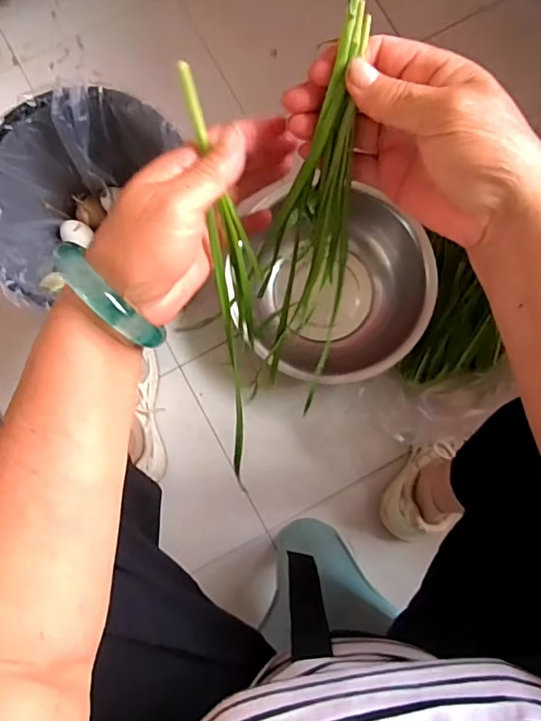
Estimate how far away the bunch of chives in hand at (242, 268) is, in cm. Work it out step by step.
Edges: (182, 61), (239, 481)
Real size ≈ 28.7 cm
Size in pixels = √((239 − 182)² + (481 − 61)²) = 424 px
Focal length ≈ 510 px
Depth = focal length × real size ÷ size in pixels = 510 × 28.7 ÷ 424 = 34.5 cm
